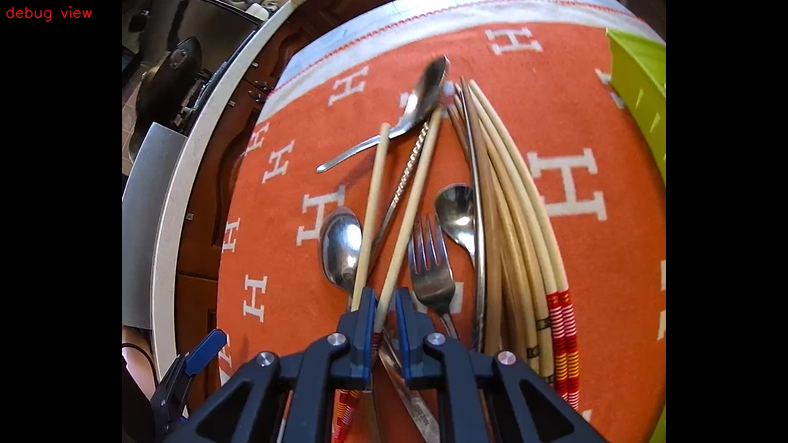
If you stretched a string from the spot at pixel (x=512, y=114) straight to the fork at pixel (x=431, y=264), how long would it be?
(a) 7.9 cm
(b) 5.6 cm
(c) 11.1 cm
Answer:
c
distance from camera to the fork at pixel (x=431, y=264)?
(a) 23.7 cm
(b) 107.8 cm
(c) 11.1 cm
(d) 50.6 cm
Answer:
c
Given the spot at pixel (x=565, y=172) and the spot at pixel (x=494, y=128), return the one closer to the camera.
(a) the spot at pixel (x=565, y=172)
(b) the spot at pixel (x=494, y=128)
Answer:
a
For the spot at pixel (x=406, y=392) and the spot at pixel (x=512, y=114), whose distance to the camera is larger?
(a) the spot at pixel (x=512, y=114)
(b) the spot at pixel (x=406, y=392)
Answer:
a
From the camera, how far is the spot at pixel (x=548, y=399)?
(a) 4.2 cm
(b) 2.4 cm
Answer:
a
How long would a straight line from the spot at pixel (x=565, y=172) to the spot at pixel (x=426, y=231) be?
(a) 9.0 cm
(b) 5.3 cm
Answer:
a
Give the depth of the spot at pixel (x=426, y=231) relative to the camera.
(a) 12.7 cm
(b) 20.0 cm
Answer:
a
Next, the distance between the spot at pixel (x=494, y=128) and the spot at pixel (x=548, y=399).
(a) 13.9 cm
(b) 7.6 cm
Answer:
a
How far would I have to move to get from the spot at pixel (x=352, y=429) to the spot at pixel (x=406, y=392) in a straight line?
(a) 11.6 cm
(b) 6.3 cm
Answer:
b
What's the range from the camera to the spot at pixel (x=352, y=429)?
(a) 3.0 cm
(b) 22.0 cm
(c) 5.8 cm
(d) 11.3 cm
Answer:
d
